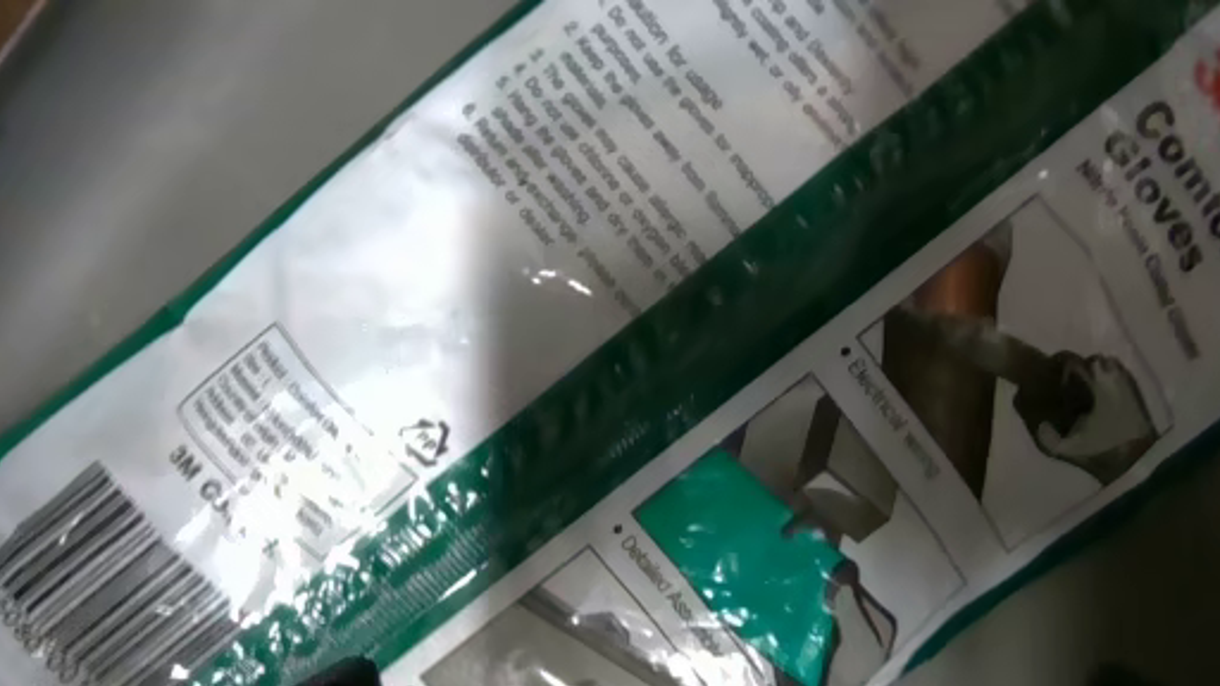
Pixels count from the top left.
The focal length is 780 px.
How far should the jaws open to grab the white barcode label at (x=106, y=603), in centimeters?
3.7 cm
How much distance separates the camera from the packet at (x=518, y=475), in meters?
The camera is 0.131 m from the packet at (x=518, y=475).
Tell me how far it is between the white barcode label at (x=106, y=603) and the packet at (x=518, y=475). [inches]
3.0 in or so.
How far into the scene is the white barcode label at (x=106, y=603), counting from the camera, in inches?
Its depth is about 5.2 in.
